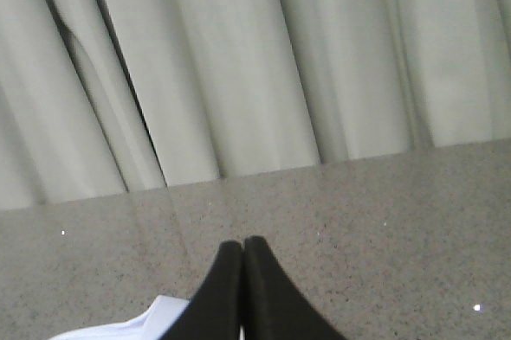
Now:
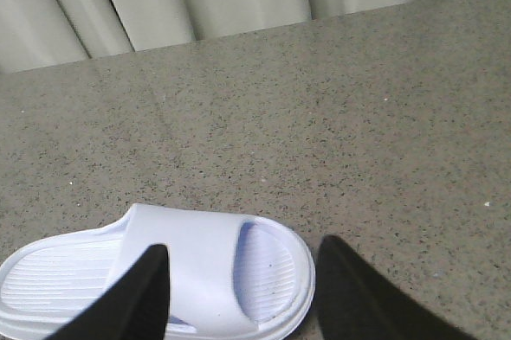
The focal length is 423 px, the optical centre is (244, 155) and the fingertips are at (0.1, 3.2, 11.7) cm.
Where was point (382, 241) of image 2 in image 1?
[382, 339]
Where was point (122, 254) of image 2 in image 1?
out of view
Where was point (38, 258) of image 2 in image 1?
out of view
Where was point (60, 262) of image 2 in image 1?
out of view
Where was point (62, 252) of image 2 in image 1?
out of view
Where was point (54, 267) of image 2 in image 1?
out of view
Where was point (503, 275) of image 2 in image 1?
out of view
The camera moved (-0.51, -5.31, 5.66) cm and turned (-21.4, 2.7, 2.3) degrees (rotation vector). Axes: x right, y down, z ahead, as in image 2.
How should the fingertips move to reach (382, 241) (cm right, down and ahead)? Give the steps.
Same point in image 1: (382, 339)
Lens distortion: small
Corrected for the turn = (382, 339) rotated by (21.4, -2.7, -2.3) degrees = (354, 165)
Shift in y = 165 − 241 = -76 px
Pixels from centre = 165 − 155 = 10 px
Depth = (focal length × move down − pixels from centre × move ahead) ÷ shift = (423 × (-5.31) − 10 × 5.66) ÷ (-76) = (-2246.13 − 56.6) ÷ (-76) = -2302.73 ÷ (-76) = 30.3 cm
Right of the camera = (x − centre x) × depth ÷ focal length = (382 − 244) × 30.3 ÷ 423 = 9.9 cm
Down from the camera = (y − centre y) × depth ÷ focal length = (241 − 155) × 30.3 ÷ 423 = 6.2 cm
Offset = (right, down, depth) − fingertips = (9.9, 6.2, 30.3) − (0.1, 3.2, 11.7) = (9.8, 3.0, 18.6) cm
Between the fingers? no
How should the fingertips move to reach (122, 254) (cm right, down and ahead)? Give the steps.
Same point in image 1: out of view, so can't triangulate
Estimated depth ≈ 26.6 cm
Right of the camera = (x − centre x) × depth ÷ focal length = (122 − 244) × 26.6 ÷ 423 = -7.7 cm
Down from the camera = (y − centre y) × depth ÷ focal length = (254 − 155) × 26.6 ÷ 423 = 6.2 cm
Offset = (right, down, depth) − fingertips = (-7.7, 6.2, 26.6) − (0.1, 3.2, 11.7) = (-7.8, 3.0, 14.9) cm
Between the fingers? no
